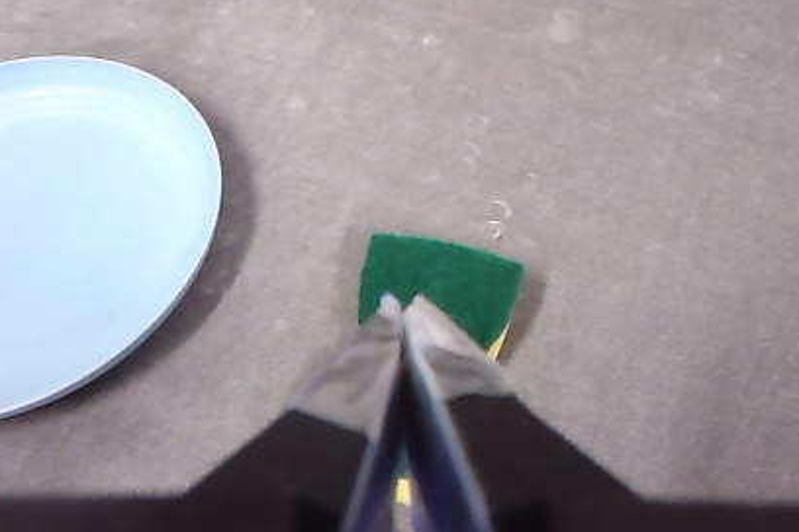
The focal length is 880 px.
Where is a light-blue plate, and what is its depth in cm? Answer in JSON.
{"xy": [4, 233], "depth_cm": 42.4}
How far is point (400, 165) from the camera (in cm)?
44.6
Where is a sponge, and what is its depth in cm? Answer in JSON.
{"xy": [470, 282], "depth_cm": 36.4}
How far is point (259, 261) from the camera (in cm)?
41.5
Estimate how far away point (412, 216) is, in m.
0.427
